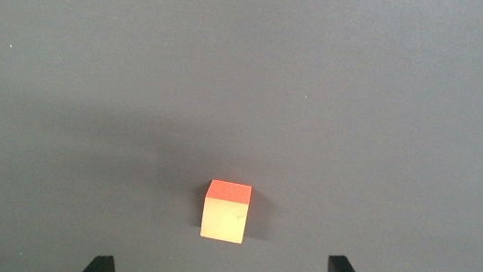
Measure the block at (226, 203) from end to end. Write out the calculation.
Physical size ≈ 8.3 cm
Edge pixels: (220, 239), (230, 182)
Size in pixels = √((230 - 220)² + (239 - 182)²) = 58 px
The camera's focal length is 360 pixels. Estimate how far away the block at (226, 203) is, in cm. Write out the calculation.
Depth = focal length · physical size / size in pixels = 360 · 8.3 / 58 = 51.5 cm
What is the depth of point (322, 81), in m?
0.489
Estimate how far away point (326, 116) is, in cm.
50.3
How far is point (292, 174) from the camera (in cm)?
53.1
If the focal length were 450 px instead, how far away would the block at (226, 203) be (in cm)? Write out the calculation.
Depth = focal length · physical size / size in pixels = 450 · 8.3 / 58 = 64.4 cm
